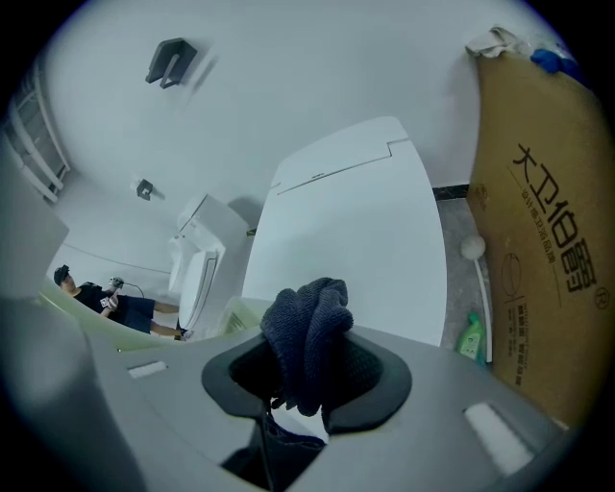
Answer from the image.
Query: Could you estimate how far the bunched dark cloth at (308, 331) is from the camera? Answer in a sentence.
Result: From where the picture was taken, the bunched dark cloth at (308, 331) is about 8 centimetres away.
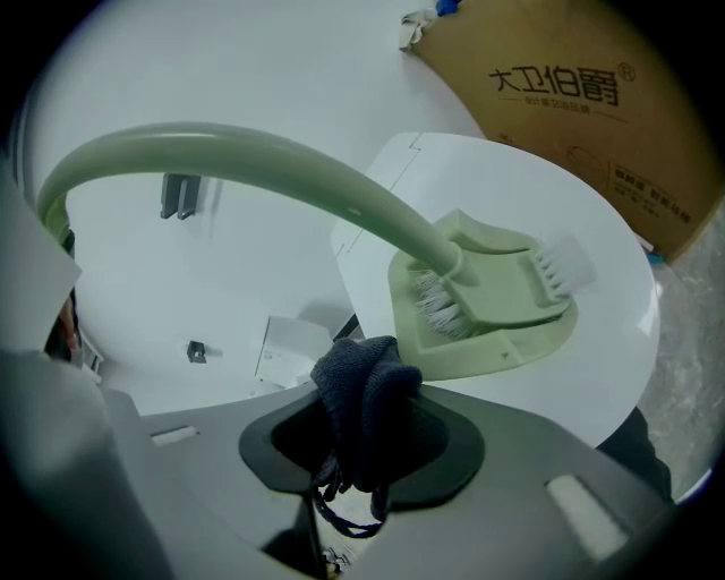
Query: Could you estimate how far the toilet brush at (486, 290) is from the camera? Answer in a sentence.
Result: From where the picture was taken, the toilet brush at (486, 290) is about 8 centimetres away.
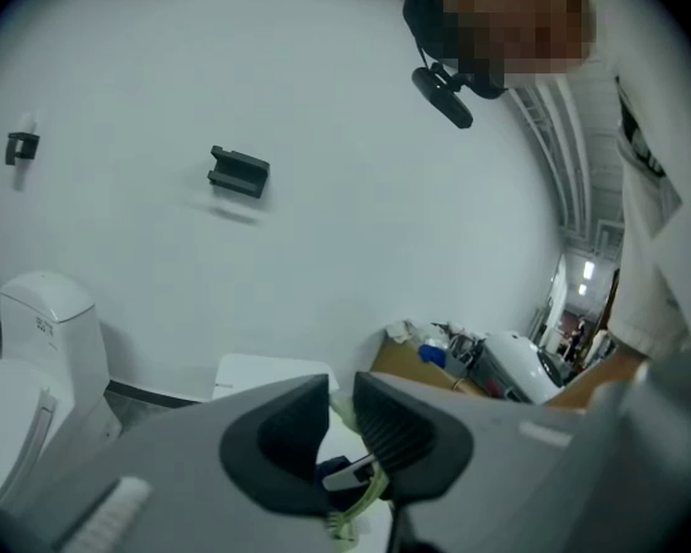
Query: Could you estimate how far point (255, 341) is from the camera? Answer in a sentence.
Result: From where the picture was taken, point (255, 341) is about 69 centimetres away.
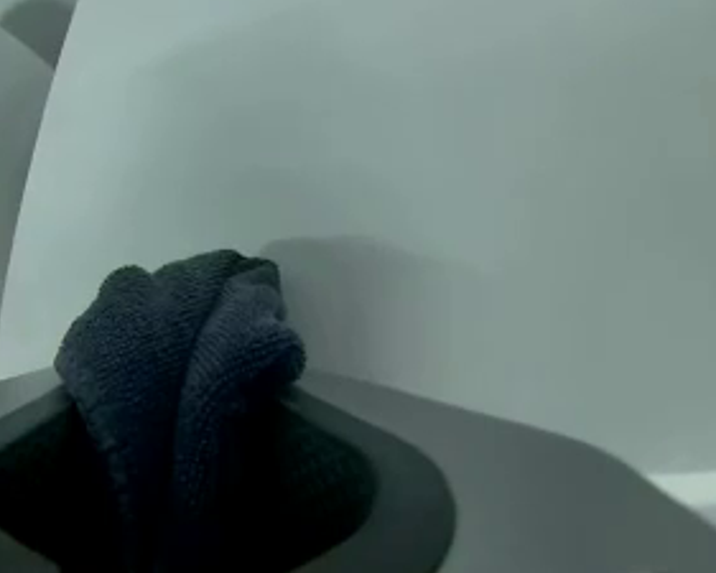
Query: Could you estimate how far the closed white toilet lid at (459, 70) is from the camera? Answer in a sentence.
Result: From where the picture was taken, the closed white toilet lid at (459, 70) is about 12 centimetres away.
